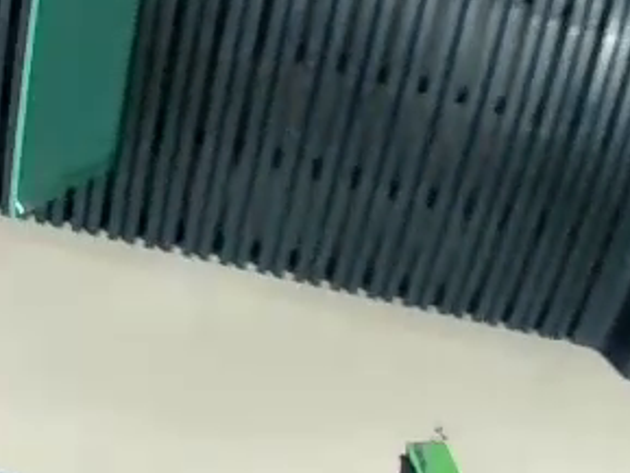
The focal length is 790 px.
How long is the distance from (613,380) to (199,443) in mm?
207

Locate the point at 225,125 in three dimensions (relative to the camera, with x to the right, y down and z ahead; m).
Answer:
(-0.034, -0.043, 0.300)

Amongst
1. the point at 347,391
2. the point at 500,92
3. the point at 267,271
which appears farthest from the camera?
the point at 347,391

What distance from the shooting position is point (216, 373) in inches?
13.88

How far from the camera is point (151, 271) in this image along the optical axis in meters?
0.33

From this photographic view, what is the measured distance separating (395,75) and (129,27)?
10.1 cm

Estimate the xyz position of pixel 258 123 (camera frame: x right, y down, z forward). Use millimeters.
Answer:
(-21, -43, 299)

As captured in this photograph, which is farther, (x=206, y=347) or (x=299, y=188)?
(x=206, y=347)

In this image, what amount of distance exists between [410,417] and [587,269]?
10.8 cm

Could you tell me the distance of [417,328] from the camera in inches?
13.71

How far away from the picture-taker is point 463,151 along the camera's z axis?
30.4 cm

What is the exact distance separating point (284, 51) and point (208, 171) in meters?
0.06

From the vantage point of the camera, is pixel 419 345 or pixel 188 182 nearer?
pixel 188 182

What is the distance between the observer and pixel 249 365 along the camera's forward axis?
351 millimetres

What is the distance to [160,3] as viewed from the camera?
28.3 centimetres

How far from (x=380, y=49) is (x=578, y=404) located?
203 mm

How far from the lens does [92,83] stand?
26.5 centimetres

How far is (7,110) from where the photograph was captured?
0.30 meters

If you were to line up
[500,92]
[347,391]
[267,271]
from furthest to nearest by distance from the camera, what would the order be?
[347,391]
[267,271]
[500,92]

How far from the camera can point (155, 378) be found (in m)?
0.35

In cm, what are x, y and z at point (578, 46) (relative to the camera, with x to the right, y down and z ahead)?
(10.4, -7.2, 29.0)

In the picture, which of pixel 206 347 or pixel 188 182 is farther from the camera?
pixel 206 347

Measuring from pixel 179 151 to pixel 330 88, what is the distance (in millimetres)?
63
